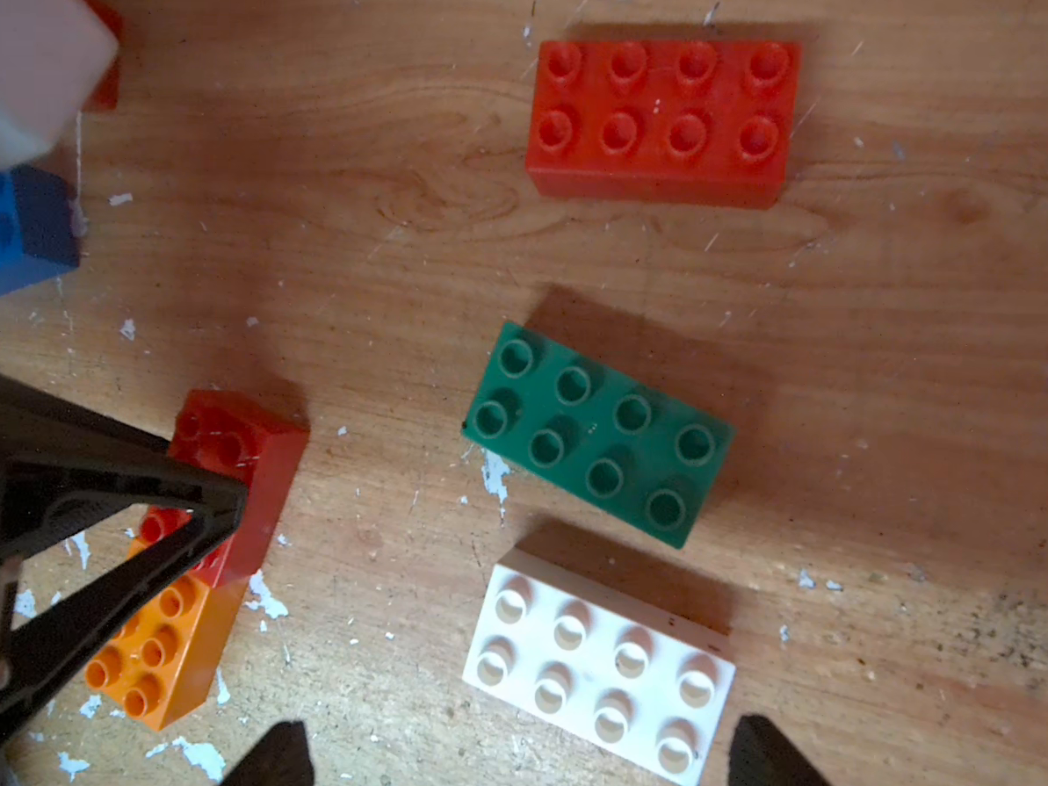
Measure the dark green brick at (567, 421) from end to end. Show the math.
Real size ≈ 6.3 cm
Endpoints: (482, 380), (709, 489)
Size in pixels = sqrt((709 - 482)^2 + (489 - 380)^2) = 252 px
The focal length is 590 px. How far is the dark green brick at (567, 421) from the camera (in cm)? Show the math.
Depth = focal length * real size / size in pixels = 590 * 6.3 / 252 = 14.8 cm
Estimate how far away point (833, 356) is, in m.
0.154
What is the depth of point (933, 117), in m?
0.148
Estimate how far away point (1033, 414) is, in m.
0.143
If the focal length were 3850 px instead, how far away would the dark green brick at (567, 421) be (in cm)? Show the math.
Depth = focal length * real size / size in pixels = 3850 * 6.3 / 252 = 96.2 cm
